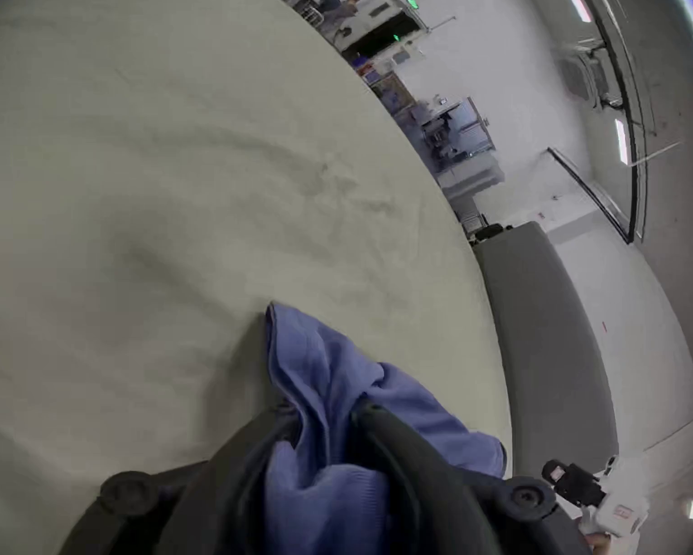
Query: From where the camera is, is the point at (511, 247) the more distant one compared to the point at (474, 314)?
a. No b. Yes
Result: b. Yes
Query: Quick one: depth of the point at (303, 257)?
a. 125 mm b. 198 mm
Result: b. 198 mm
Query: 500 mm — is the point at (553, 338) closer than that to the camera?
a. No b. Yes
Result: a. No
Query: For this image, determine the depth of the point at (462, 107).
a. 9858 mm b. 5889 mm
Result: b. 5889 mm
